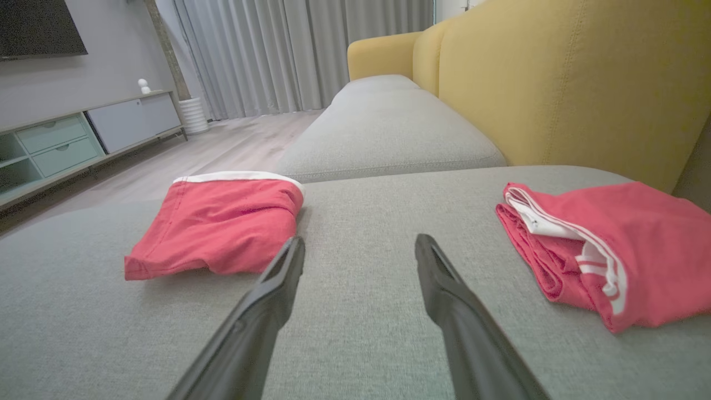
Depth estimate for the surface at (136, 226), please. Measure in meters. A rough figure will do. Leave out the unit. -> 0.38
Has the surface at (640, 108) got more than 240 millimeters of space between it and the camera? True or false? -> true
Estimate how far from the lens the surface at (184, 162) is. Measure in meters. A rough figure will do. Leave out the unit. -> 2.08
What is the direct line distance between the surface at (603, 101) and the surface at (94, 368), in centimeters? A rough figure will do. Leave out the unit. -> 74
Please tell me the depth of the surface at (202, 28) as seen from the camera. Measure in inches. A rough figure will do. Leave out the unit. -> 124
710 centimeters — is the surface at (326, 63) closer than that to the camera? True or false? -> true
